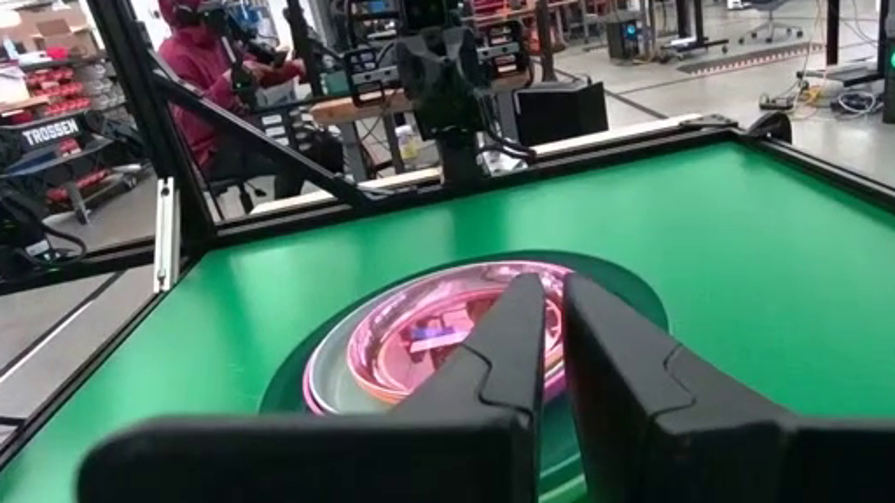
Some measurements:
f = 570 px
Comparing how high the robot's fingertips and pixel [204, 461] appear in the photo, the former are higher.
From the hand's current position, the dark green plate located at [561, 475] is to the right.
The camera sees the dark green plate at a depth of 256mm.
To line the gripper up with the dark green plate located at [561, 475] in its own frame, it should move 20mm right and 145mm down.
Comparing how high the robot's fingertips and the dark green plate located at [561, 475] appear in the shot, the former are higher.
